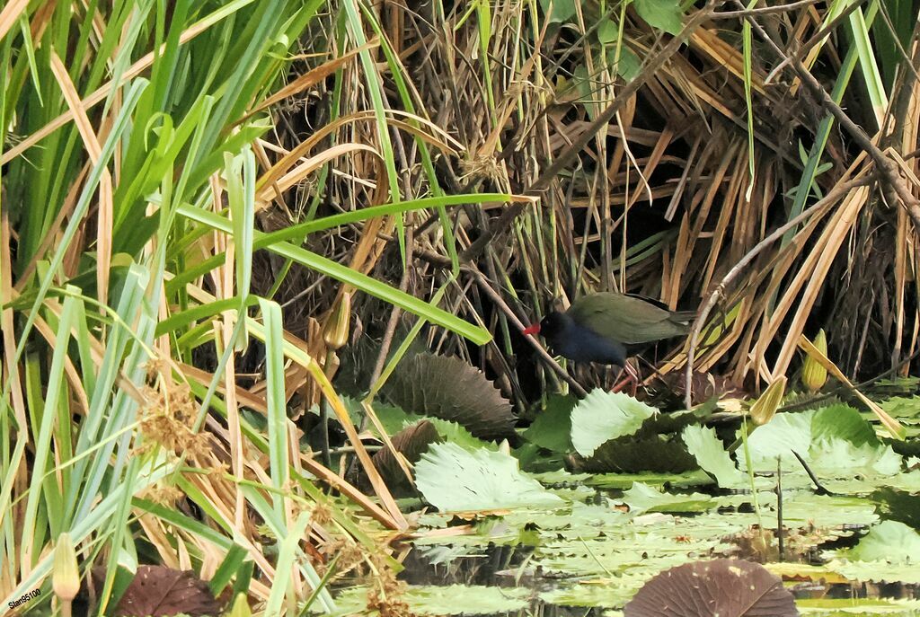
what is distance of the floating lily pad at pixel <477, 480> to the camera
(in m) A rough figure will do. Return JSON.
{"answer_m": 2.3}
